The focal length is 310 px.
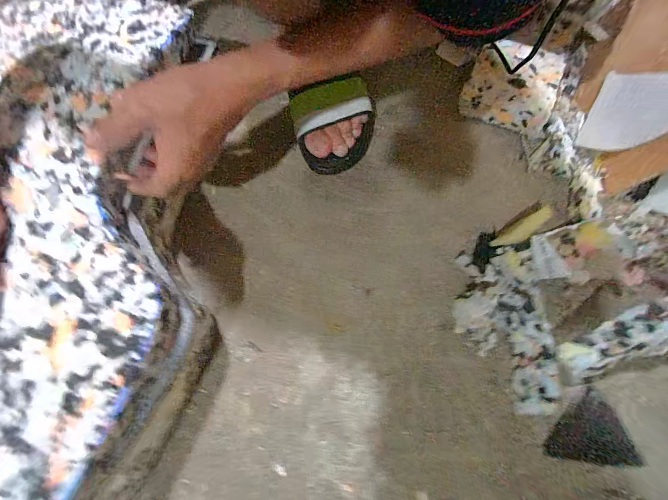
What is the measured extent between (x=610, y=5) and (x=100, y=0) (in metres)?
0.652

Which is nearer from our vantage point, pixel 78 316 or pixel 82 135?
pixel 78 316

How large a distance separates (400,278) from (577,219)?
0.211 meters

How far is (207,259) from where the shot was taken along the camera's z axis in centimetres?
37.9

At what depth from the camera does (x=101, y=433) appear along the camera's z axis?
21.9 cm

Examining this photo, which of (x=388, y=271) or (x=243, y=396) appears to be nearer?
(x=243, y=396)

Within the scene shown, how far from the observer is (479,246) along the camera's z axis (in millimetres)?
369

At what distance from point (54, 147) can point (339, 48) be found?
27.2 cm

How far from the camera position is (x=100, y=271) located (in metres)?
0.256

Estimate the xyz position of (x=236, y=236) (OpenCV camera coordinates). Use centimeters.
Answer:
(-12.1, -1.7, 39.0)

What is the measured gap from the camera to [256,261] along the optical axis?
0.378 metres

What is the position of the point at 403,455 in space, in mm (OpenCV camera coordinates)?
(67, 199, 305)

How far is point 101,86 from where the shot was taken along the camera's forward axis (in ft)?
1.020

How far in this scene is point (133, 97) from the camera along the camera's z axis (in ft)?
0.740

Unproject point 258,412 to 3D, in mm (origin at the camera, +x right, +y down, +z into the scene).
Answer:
(-76, 164, 316)

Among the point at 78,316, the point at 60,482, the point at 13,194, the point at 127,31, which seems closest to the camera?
the point at 60,482

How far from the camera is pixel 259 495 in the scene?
0.944 ft

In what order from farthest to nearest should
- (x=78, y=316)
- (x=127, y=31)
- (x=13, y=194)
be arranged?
(x=127, y=31) > (x=13, y=194) > (x=78, y=316)

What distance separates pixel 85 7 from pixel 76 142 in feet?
0.704

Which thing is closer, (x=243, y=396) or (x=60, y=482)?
(x=60, y=482)

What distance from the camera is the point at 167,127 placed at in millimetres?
236

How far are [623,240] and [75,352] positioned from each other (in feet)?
1.695

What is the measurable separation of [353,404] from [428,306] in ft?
0.423
